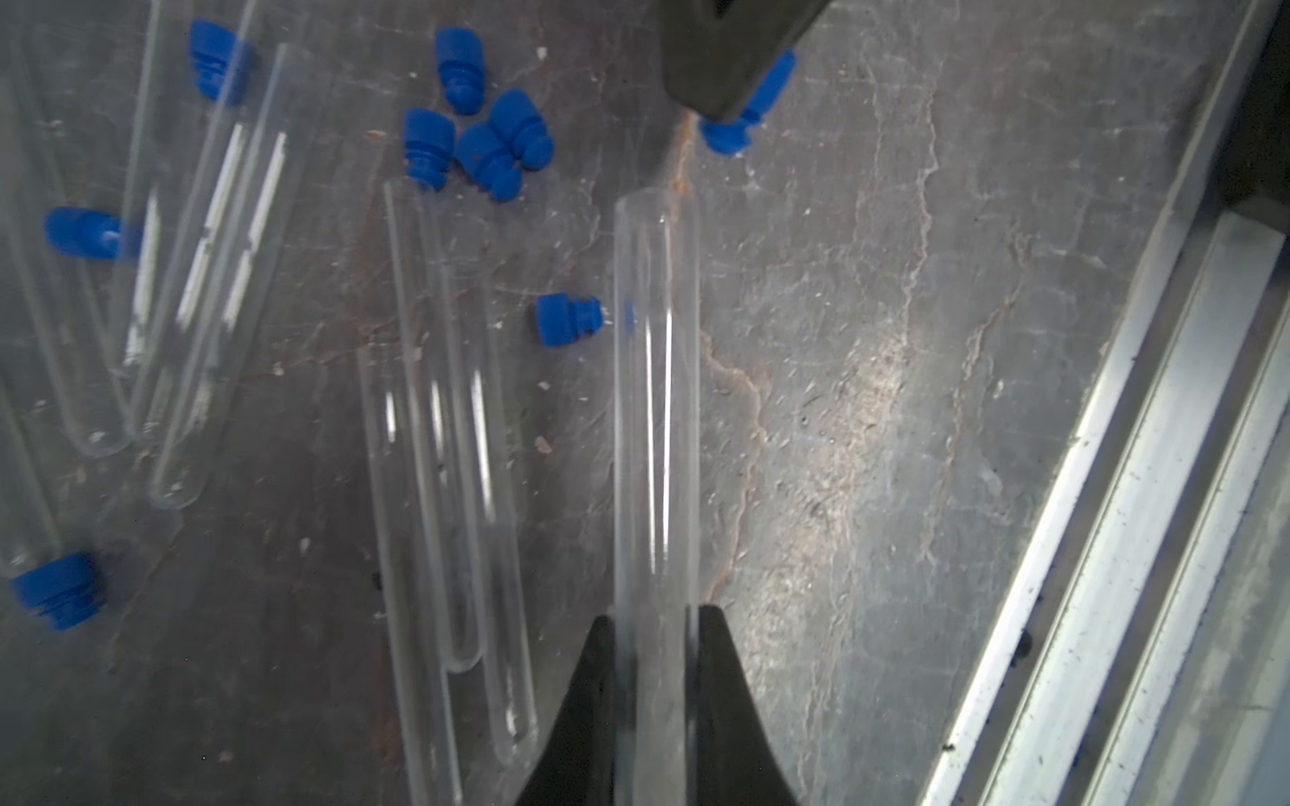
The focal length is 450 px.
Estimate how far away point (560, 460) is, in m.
0.15
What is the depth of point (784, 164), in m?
0.15
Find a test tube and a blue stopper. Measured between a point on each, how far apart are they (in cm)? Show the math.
Test tube: pixel (392, 426), depth ≈ 15.5 cm
Blue stopper: pixel (459, 48), depth ≈ 14.7 cm
Difference across the image ≈ 11.9 cm
Depth difference = 15.5 − 14.7 = 0.8 cm
Total distance = √(difference across the image² + depth difference²) = √(11.9² + 0.8²) = 11.9 cm
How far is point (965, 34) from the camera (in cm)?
15.6
